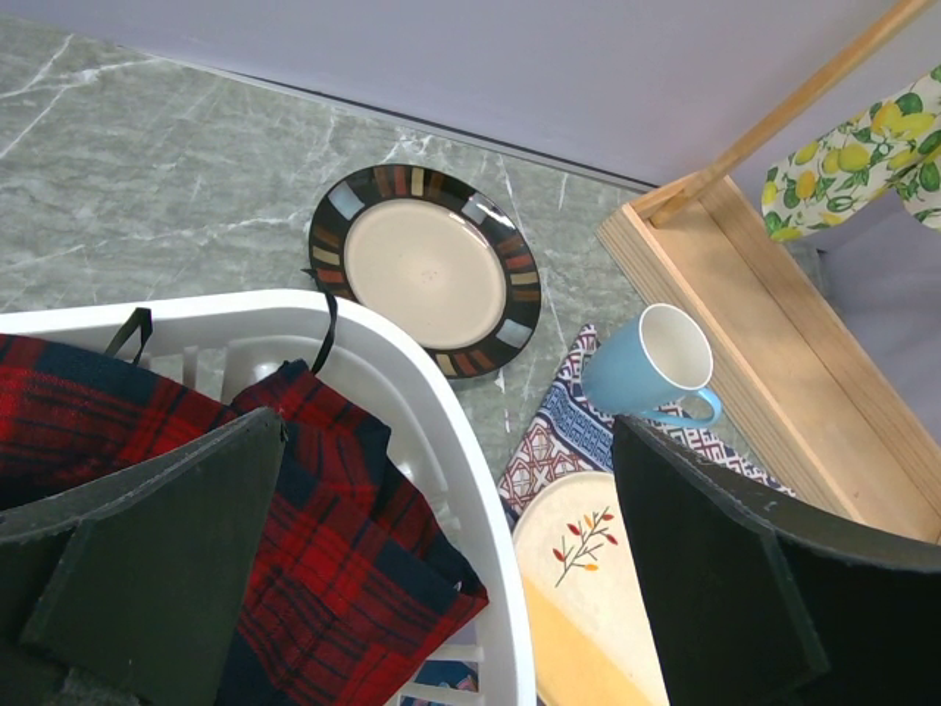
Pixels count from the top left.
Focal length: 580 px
If the blue mug were knocked directly away from the red plaid skirt, would it slide toward the left or right edge of the picture? -> right
Sideways bump of the red plaid skirt with the gripper: trailing edge is left or right, camera view? -> right
If you cropped rows off the top of the photo one at a time, which of the blue mug or the red plaid skirt would disappear first? -> the blue mug
If the gripper is at the image centre, which way, right or left, must it move in the image to reach the white basket at [262, 330]? -> left
